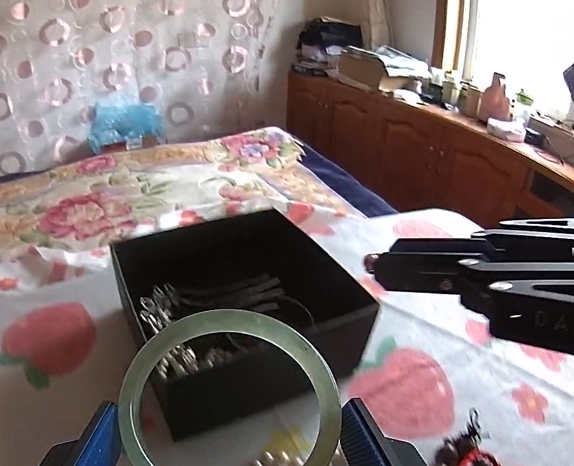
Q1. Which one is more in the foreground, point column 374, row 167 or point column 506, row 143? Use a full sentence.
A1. Of point column 374, row 167 and point column 506, row 143, nearest the camera position is point column 506, row 143.

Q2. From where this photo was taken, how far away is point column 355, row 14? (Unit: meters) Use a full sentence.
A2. The estimated depth of point column 355, row 14 from the camera is 2.05 metres.

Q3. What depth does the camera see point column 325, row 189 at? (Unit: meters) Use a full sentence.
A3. The camera sees point column 325, row 189 at a depth of 1.18 metres.

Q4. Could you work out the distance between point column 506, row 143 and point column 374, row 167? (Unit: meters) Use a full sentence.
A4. Point column 506, row 143 and point column 374, row 167 are 0.70 metres apart.

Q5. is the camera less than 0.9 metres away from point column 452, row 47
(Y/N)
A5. N

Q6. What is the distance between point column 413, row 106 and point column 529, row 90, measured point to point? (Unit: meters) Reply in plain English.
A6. Straight-line distance, point column 413, row 106 to point column 529, row 90: 0.68 metres.

